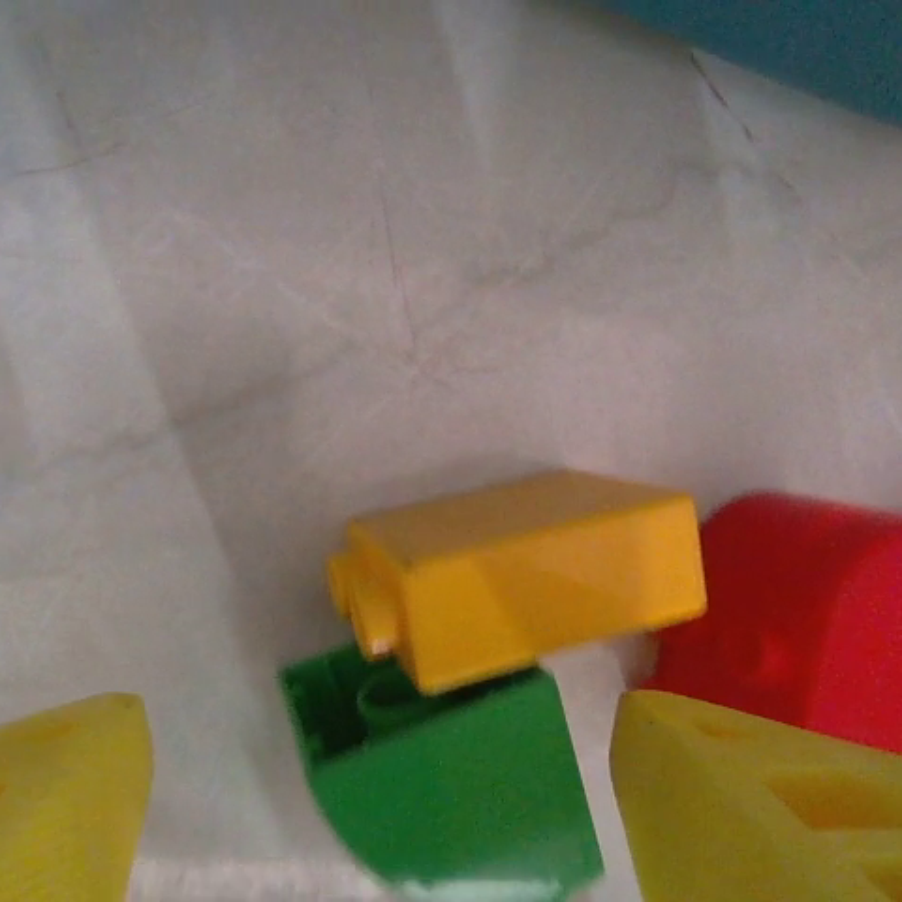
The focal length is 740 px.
**If your gaze crosses the photo side to side and lands on the green lego at [453, 788] earlier than the red plastic brick at [812, 634], which edge is it heading toward, left or right?**
Right.

**Turned a quarter turn clockwise, would the red plastic brick at [812, 634] sit above the yellow lego at [470, 583] in the picture?**
No.

